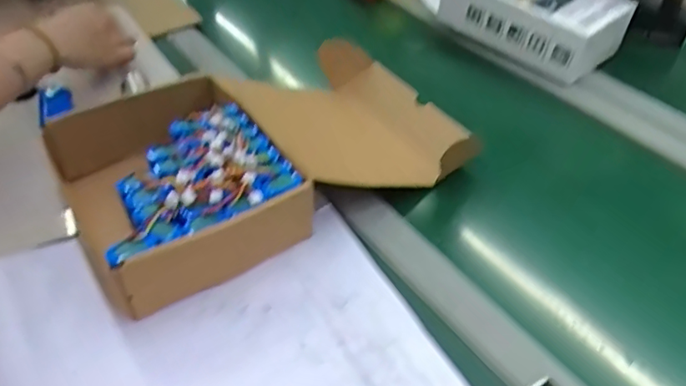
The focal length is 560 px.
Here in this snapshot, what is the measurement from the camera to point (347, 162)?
0.525 metres

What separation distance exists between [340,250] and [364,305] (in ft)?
0.220

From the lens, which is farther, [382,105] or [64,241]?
[382,105]

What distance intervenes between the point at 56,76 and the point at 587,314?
0.759 metres

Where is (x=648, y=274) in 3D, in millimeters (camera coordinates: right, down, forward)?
(430, 115, 795)

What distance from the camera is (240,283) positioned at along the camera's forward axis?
1.561ft

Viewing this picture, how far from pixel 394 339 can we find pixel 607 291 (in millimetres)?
510

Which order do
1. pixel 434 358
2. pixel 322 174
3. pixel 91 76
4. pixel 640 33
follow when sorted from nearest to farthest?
1. pixel 434 358
2. pixel 322 174
3. pixel 91 76
4. pixel 640 33

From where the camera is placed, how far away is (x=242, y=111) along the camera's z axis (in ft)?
1.777

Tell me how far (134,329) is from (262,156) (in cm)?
17.0

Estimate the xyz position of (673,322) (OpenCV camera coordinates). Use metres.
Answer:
(0.468, 0.182, 0.797)

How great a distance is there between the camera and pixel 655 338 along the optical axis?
80.9 cm

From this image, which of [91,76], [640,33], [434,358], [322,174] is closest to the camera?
[434,358]

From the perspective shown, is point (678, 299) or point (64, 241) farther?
point (678, 299)

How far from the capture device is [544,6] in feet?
2.294

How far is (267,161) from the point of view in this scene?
47.8cm

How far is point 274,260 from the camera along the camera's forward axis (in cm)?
49.3

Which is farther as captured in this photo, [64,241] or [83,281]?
[64,241]

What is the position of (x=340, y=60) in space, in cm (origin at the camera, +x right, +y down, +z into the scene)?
(-0.3, -16.3, 69.6)

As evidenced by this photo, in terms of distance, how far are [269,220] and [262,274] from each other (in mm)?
56

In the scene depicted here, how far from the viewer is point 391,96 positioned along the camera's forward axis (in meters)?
0.660

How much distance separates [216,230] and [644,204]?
611 millimetres

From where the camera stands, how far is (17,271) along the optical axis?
0.460 m
